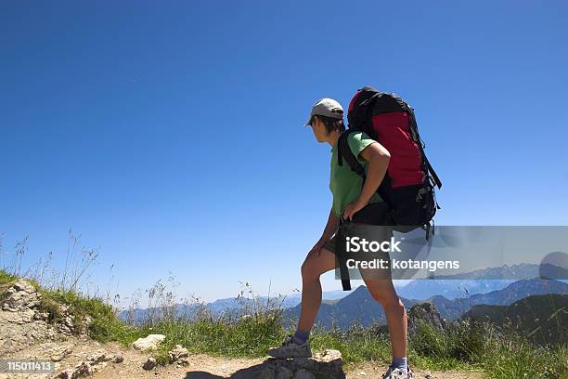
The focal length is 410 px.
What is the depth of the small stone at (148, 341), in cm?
484.4
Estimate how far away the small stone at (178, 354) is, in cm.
437.1
